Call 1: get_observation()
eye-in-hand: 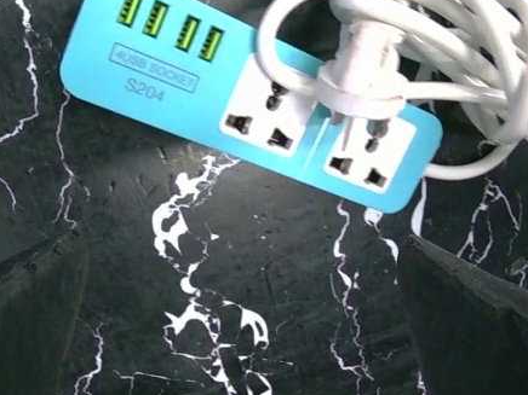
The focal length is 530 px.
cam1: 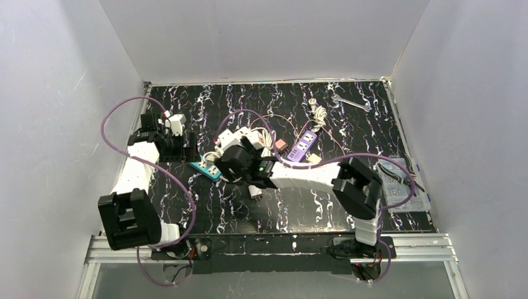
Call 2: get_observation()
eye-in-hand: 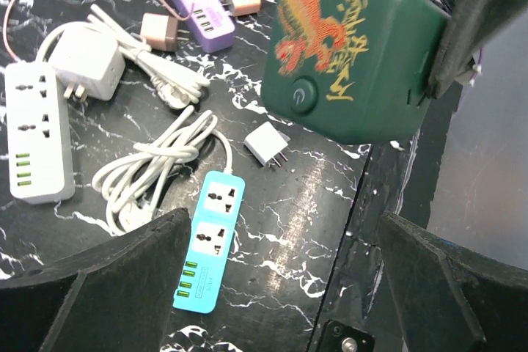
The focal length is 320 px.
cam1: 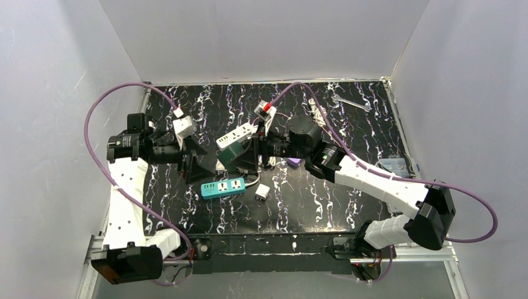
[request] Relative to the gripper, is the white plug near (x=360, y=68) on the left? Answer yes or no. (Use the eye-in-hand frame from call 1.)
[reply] no
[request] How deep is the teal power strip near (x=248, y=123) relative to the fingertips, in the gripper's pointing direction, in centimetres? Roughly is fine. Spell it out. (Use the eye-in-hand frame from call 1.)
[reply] seven centimetres
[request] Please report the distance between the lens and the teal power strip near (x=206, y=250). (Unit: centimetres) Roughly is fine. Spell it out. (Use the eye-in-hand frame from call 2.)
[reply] thirty-six centimetres
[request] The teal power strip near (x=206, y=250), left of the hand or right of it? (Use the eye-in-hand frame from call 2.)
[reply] left
